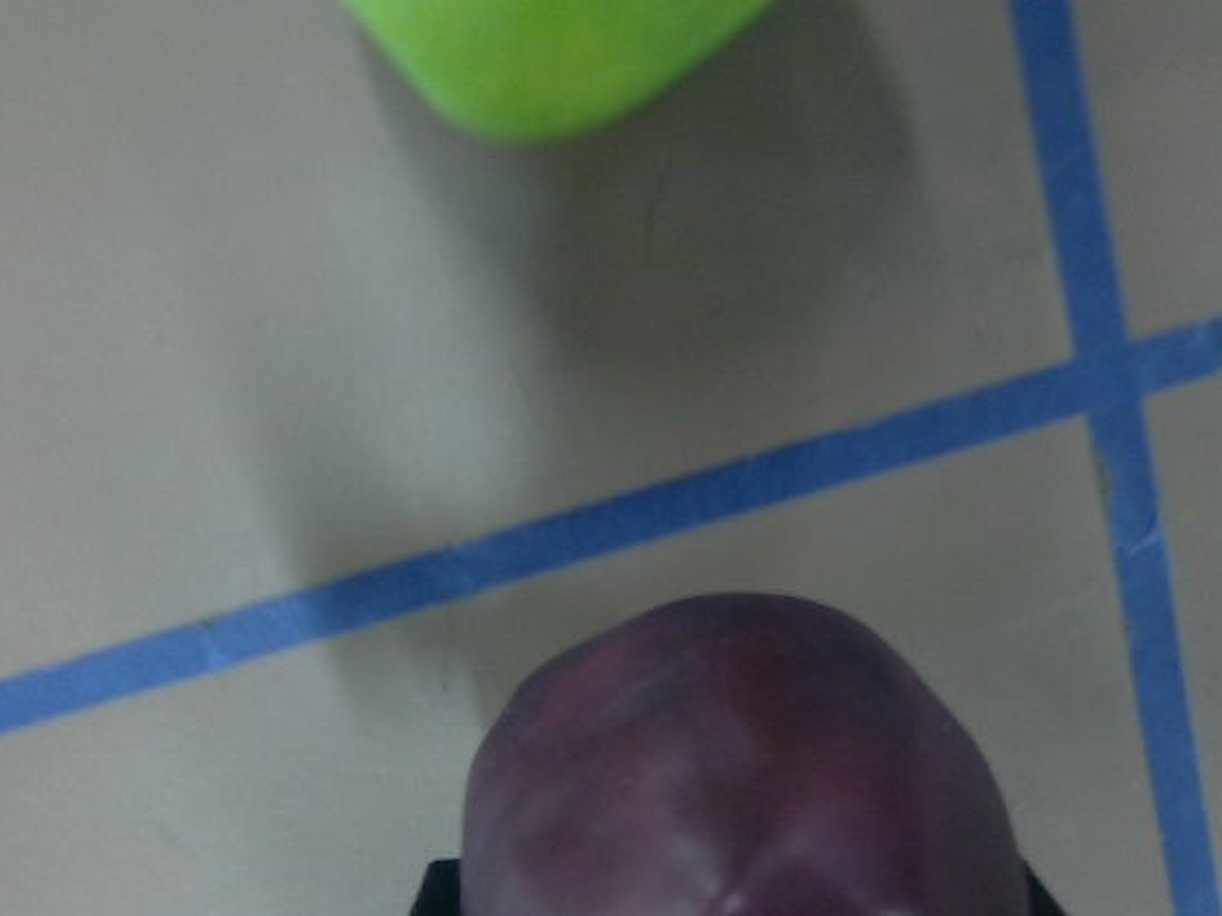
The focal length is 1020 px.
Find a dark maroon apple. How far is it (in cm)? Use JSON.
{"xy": [740, 846], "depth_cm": 11.4}
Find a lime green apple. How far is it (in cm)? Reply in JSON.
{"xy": [527, 71], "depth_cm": 11.4}
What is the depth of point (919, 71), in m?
0.17
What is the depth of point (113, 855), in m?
0.20
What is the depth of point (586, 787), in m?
0.12
